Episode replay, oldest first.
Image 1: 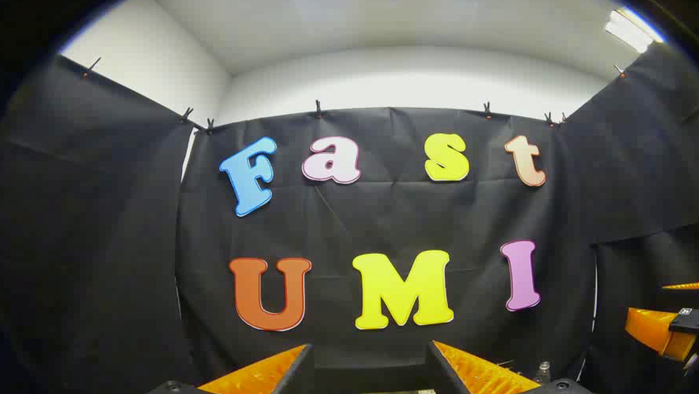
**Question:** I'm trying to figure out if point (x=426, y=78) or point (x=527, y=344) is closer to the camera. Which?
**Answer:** Point (x=527, y=344)

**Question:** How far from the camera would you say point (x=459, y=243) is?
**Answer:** Around 29.4 inches

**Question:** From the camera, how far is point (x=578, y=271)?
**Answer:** Around 23.4 inches

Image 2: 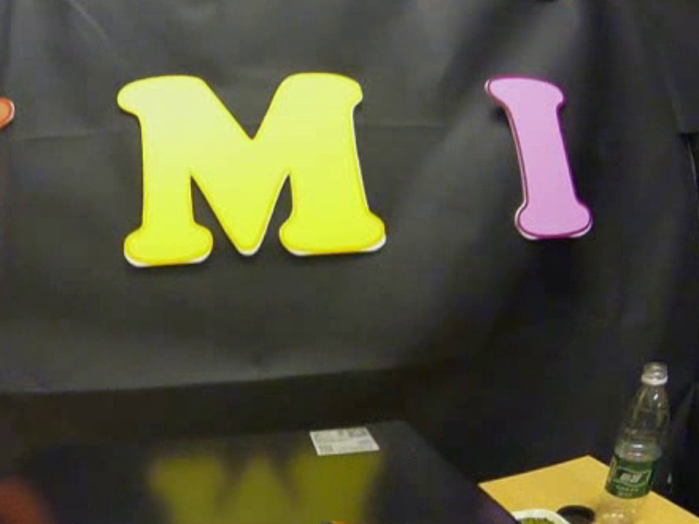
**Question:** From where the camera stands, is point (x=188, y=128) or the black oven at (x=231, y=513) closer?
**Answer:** The black oven at (x=231, y=513)

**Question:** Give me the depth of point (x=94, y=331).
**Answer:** Around 19.1 inches

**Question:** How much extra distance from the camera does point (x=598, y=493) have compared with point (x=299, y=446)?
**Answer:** Around 7.1 inches

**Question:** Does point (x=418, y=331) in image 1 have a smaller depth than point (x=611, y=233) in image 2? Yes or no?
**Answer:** Yes

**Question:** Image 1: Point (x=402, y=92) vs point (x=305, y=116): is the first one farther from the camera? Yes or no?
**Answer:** Yes

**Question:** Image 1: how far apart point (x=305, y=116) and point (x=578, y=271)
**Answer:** Around 50.1 inches

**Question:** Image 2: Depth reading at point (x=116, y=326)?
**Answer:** Around 19.4 inches

